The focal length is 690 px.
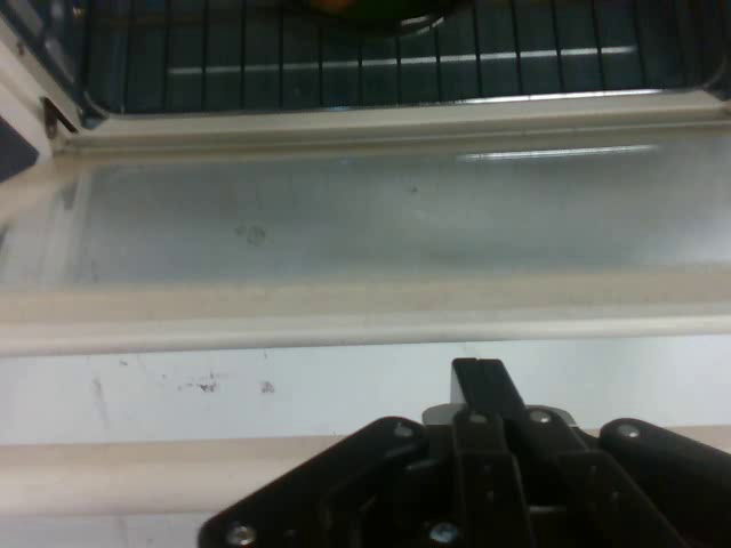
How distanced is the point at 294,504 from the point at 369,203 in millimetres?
337

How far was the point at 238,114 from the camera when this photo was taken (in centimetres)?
43.0

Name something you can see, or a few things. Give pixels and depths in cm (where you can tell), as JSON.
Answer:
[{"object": "door glass", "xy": [367, 216]}, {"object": "rack", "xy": [343, 56], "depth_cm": 42.9}, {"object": "handle bar", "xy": [171, 474]}]

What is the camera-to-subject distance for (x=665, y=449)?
12.8 cm

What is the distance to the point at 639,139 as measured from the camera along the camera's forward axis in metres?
0.434

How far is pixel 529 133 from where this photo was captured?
17.30 inches

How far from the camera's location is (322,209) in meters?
0.437

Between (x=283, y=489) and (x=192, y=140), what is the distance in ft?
1.204

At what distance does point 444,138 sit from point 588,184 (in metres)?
0.093

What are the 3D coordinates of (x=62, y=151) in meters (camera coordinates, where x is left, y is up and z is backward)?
(0.197, 0.079, -0.453)

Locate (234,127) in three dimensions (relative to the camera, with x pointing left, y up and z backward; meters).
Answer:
(0.083, 0.092, -0.435)

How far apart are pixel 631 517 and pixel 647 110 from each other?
0.375 metres

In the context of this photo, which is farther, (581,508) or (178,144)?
(178,144)

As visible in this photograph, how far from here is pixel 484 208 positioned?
43.0 centimetres

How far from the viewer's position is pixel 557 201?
42.8 cm

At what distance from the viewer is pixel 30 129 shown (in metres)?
0.404

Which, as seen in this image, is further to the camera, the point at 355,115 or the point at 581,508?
the point at 355,115
